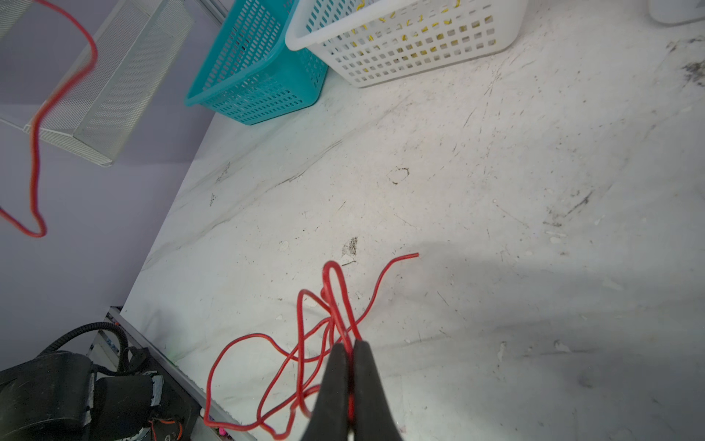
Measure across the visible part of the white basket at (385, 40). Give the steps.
Actual size ≈ 23.1 cm
Edge pixels: (286, 43), (510, 43)
Size in pixels = 510 − 286 = 224 px
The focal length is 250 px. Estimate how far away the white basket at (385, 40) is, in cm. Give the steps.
Depth = focal length × actual size ÷ size in pixels = 250 × 23.1 ÷ 224 = 25.8 cm
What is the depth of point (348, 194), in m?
0.290
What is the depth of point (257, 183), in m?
0.403
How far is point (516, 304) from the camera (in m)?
0.171
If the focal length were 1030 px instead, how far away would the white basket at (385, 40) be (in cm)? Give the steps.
Depth = focal length × actual size ÷ size in pixels = 1030 × 23.1 ÷ 224 = 106.2 cm
